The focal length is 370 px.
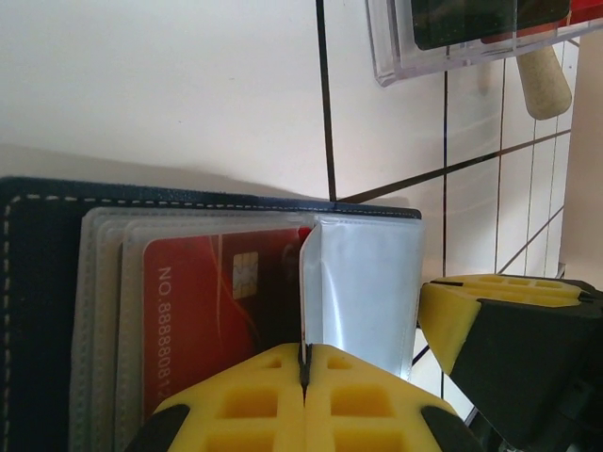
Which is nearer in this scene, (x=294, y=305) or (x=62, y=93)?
(x=62, y=93)

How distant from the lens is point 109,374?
7.7 cm

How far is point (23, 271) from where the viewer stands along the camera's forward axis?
68 mm

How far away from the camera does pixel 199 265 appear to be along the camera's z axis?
8.5 cm

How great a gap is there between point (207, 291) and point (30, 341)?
0.035 m

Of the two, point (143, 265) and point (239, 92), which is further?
point (239, 92)

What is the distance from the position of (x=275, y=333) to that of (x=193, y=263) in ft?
0.118

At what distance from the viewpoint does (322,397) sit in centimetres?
6.6

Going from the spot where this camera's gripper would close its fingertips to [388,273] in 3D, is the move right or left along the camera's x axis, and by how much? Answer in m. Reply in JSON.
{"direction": "right", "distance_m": 0.033}

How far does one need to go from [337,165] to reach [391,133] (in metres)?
0.040

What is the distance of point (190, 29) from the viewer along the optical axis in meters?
0.090

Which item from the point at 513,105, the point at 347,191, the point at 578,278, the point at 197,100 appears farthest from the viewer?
the point at 578,278

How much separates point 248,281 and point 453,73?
0.171 m

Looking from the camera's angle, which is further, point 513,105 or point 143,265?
point 513,105

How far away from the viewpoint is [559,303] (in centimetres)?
14.5

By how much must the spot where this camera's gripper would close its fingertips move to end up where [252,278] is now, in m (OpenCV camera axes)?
(-0.014, -0.021, 0.005)

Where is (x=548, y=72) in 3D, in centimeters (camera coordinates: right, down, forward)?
(14.2, -8.9, 21.1)

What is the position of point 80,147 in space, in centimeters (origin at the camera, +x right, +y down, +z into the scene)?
(-4.5, -1.7, 7.6)

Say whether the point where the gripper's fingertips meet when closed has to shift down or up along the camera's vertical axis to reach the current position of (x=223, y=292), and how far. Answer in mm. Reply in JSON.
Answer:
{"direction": "up", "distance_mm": 18}

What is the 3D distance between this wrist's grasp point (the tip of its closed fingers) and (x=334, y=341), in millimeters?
42

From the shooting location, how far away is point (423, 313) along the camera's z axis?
17.5 cm

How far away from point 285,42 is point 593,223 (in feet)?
1.949

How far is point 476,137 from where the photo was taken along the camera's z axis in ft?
0.772

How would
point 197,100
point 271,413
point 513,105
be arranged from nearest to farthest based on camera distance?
point 271,413 → point 197,100 → point 513,105

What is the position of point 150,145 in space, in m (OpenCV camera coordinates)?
(-0.035, -0.019, 0.086)

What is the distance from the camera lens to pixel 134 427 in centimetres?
7.8

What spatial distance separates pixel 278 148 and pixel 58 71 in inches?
2.33
